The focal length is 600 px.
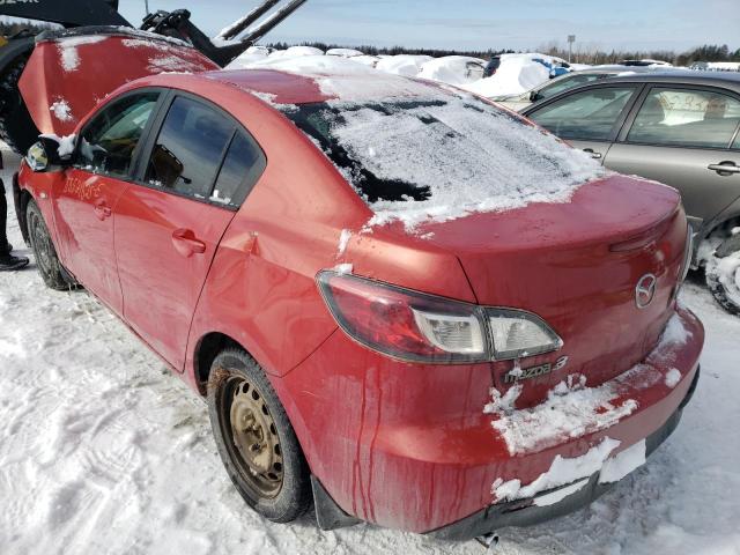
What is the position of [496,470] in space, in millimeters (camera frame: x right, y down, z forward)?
(340, 516, 1601)

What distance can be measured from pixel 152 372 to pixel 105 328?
0.70 m

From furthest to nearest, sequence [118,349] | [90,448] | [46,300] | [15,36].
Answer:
[15,36] > [46,300] > [118,349] > [90,448]

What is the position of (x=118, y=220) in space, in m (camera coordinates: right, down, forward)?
(-1.16, -0.26, 2.75)

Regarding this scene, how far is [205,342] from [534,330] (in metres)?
1.32

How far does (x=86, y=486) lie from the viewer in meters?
2.37

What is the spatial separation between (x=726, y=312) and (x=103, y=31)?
20.1ft

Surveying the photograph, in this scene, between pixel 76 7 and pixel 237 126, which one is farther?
pixel 76 7

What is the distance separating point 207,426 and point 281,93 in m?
1.53

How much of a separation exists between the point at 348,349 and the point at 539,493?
0.67 m

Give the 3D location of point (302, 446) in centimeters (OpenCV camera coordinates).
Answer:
(-22, 54, 190)

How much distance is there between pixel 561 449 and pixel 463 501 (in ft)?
1.03

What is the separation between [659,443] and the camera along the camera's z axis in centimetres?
205

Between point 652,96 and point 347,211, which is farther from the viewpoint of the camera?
point 652,96

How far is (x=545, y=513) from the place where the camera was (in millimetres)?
1745

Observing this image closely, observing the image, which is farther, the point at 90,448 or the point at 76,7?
the point at 76,7

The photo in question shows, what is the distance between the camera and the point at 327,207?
1.83m

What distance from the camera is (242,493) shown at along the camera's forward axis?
2309 millimetres

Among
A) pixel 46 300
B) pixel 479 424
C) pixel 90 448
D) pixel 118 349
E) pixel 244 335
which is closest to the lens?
pixel 479 424

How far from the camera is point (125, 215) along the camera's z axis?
8.80 ft

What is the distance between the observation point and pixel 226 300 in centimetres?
208

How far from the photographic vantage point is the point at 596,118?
16.2 feet

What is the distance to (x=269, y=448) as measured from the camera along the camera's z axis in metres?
2.13
